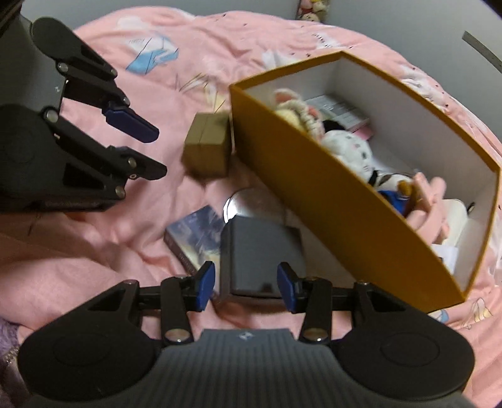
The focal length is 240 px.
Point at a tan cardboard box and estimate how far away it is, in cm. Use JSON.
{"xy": [206, 147], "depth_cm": 24.5}
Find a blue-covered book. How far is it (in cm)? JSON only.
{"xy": [194, 234], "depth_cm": 22.4}
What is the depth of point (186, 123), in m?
0.283
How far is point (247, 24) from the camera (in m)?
0.597
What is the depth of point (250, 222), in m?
0.210
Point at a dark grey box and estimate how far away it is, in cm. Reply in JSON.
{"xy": [260, 254], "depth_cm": 19.4}
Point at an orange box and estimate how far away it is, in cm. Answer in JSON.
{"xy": [329, 219], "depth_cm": 21.7}
